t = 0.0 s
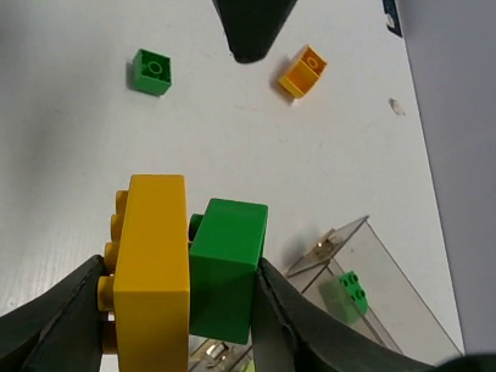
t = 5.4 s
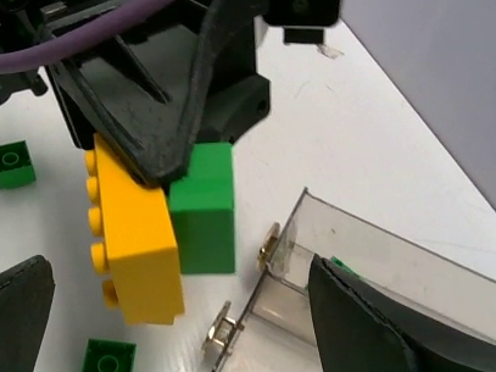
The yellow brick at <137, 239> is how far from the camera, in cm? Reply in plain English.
The depth of the yellow brick at <137, 239> is 13.2 cm.
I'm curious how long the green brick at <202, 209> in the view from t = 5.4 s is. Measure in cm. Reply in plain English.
Physically, the green brick at <202, 209> in the view from t = 5.4 s is about 4.2 cm in length.
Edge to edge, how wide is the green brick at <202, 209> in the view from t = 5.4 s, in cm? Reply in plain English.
Edge to edge, the green brick at <202, 209> in the view from t = 5.4 s spans 1.8 cm.
